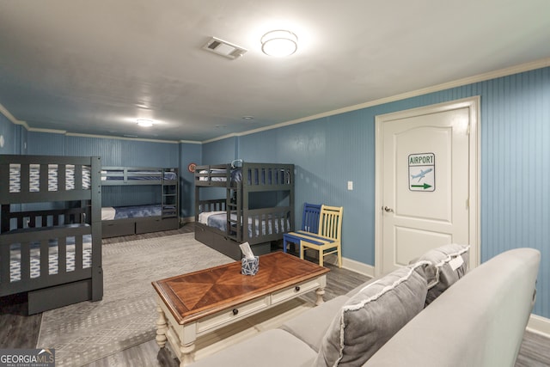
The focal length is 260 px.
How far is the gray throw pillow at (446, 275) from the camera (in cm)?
131.4
